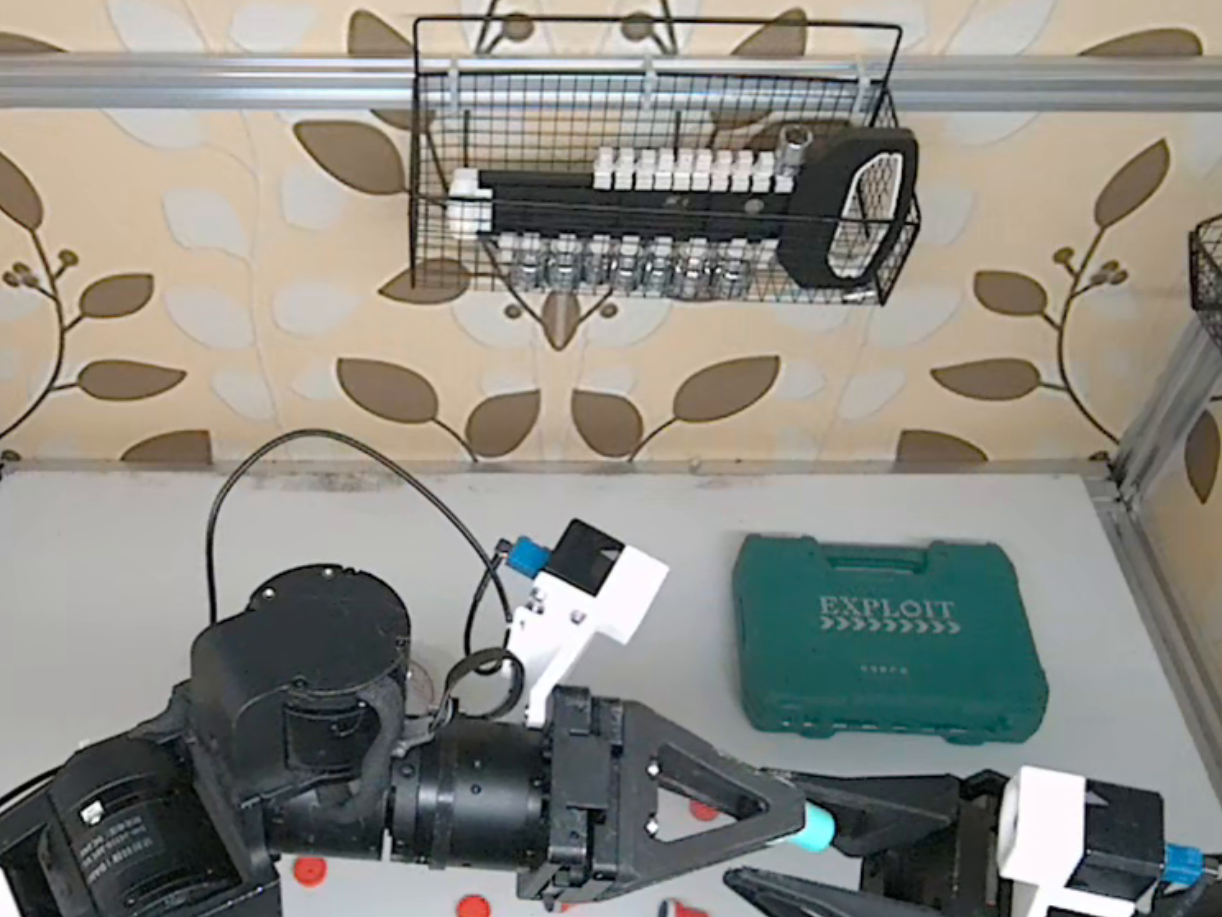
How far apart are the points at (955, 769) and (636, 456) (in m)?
0.450
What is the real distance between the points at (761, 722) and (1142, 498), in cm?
55.8
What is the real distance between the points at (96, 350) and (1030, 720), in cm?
89.6
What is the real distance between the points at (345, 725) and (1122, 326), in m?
1.016
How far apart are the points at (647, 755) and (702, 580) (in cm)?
69.3
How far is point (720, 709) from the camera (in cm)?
104.6
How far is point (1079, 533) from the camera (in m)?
1.187
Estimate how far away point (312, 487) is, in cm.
121.8
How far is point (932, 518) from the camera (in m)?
1.196
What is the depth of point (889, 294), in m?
0.901
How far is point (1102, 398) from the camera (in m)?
1.193
